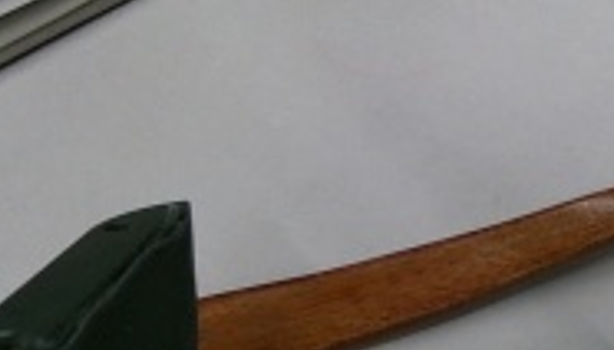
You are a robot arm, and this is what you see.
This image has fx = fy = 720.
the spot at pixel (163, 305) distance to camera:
0.09 metres
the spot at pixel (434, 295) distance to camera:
0.12 metres
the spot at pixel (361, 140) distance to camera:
0.15 metres
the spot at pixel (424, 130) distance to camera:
0.15 metres
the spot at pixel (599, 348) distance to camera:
0.12 metres
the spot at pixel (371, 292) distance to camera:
0.12 metres
